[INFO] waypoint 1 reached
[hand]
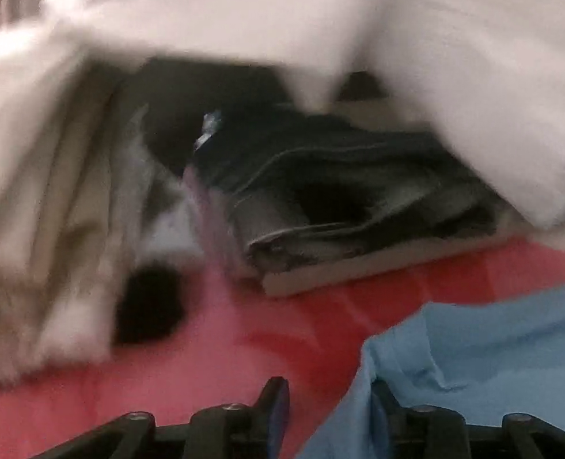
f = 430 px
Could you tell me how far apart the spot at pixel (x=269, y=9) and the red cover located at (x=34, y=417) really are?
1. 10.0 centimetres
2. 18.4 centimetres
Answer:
2. 18.4 centimetres
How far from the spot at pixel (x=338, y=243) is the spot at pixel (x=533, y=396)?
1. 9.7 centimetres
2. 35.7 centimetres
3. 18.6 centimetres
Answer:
1. 9.7 centimetres
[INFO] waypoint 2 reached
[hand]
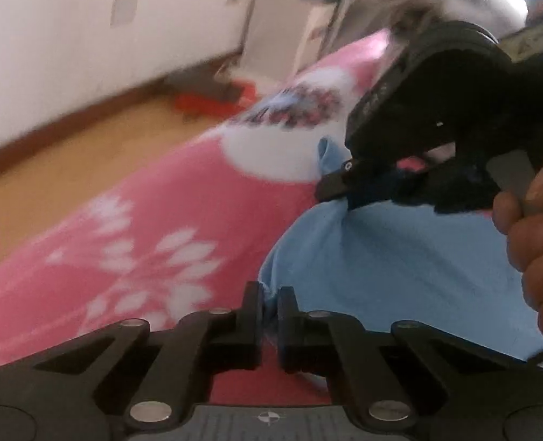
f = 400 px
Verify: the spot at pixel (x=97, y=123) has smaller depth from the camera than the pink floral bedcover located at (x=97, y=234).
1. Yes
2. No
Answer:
2. No
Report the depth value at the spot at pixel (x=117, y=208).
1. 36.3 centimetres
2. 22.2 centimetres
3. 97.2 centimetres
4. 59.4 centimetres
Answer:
2. 22.2 centimetres
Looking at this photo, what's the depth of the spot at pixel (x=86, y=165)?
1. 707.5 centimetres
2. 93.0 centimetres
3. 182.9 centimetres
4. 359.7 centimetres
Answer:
2. 93.0 centimetres
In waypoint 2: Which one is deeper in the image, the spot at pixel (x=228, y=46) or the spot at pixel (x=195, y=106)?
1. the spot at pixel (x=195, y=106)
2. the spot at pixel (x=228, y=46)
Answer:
2. the spot at pixel (x=228, y=46)
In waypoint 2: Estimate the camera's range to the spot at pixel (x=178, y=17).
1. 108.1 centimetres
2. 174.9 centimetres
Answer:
1. 108.1 centimetres
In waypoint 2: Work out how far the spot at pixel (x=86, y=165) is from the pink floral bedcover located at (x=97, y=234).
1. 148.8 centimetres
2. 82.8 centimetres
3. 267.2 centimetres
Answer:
2. 82.8 centimetres
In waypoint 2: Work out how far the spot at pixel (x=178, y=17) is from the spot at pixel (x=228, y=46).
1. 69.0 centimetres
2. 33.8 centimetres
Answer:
2. 33.8 centimetres
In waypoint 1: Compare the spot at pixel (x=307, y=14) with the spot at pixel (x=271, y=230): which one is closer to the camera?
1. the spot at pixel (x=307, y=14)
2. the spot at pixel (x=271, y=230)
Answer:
1. the spot at pixel (x=307, y=14)
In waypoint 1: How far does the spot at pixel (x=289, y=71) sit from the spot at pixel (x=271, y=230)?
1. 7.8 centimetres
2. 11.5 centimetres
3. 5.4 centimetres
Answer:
1. 7.8 centimetres
